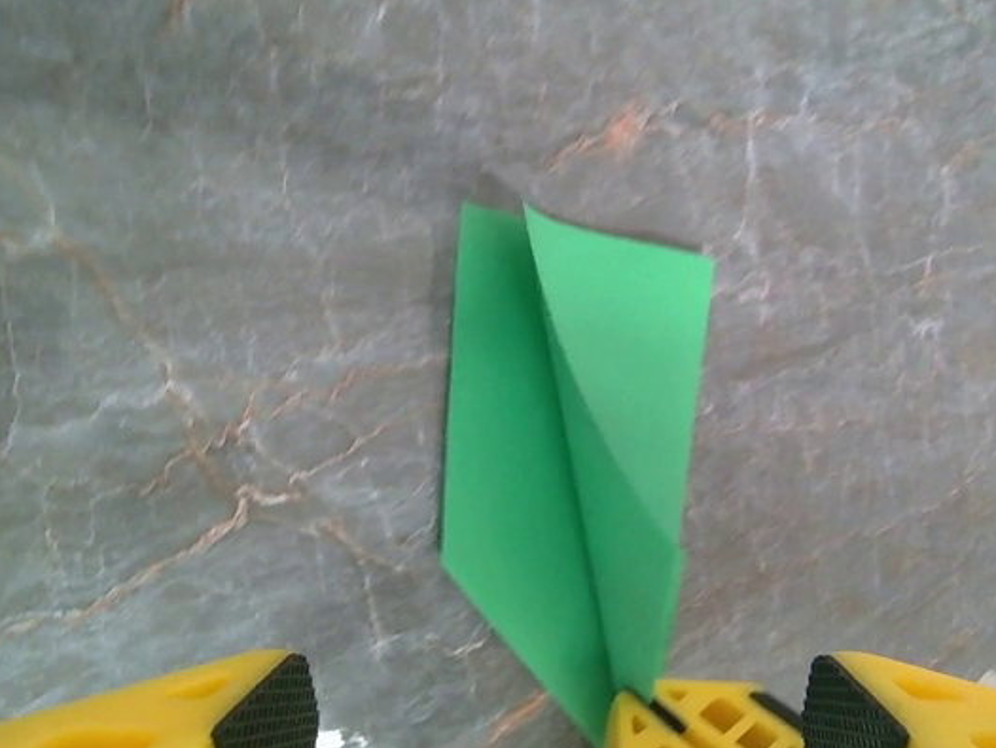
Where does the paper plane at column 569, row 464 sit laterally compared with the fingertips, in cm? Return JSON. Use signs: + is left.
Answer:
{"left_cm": -0.3}
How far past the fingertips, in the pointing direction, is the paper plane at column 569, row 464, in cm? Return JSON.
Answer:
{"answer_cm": 12.6}
